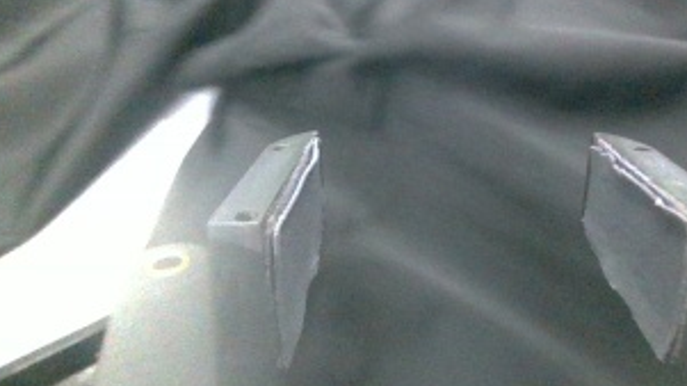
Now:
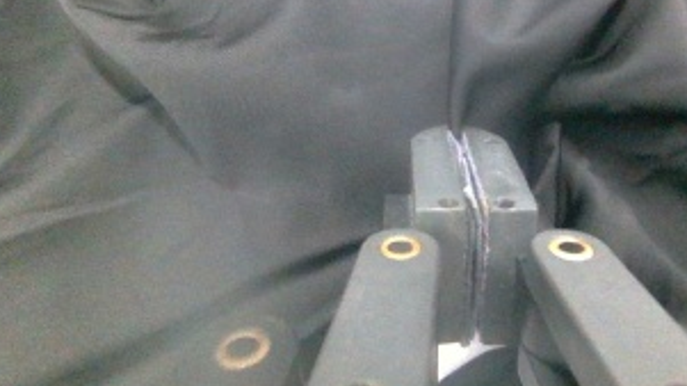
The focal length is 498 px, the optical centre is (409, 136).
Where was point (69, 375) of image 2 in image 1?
out of view
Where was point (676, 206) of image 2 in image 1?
[339, 140]
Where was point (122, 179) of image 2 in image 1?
out of view
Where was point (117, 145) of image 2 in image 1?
out of view
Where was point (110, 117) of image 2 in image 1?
out of view
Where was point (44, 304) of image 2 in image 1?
out of view
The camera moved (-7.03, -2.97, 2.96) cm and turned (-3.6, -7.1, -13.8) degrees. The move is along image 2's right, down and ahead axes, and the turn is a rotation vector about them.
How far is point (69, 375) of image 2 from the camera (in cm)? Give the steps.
In image 1: out of view, so can't triangulate
Estimated depth ≈ 9.9 cm
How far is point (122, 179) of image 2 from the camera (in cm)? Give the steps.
In image 1: out of view, so can't triangulate
Estimated depth ≈ 13.3 cm
